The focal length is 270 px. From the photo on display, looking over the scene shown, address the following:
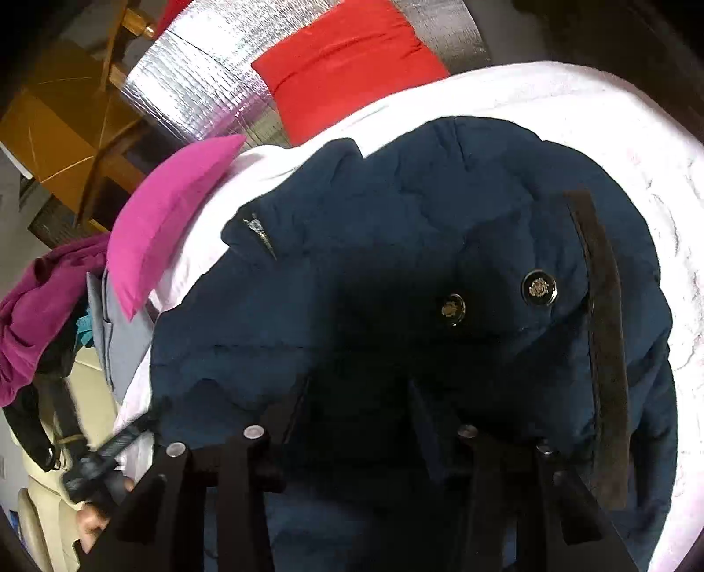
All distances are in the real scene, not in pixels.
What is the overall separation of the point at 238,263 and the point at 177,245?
0.943 feet

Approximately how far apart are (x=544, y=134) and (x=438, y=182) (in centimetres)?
13.6

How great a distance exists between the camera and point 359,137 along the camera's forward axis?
1.064ft

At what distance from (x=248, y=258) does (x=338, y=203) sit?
116mm

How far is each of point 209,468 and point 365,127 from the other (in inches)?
16.67

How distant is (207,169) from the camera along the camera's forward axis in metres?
0.357

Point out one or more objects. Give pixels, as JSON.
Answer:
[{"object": "dark trim strip", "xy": [603, 308]}]

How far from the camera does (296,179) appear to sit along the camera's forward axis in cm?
24.4

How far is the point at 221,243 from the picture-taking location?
0.406 meters

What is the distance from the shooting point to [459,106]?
25.0cm

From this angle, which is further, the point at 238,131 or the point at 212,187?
the point at 238,131

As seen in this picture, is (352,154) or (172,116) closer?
(352,154)

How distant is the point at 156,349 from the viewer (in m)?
0.280

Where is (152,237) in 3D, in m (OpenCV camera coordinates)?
(-0.351, -0.125, 0.356)

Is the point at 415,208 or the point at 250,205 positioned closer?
the point at 415,208

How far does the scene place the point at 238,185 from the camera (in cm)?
40.5

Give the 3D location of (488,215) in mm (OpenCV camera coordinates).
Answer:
(74, -53, 133)

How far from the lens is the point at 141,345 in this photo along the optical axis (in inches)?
18.96
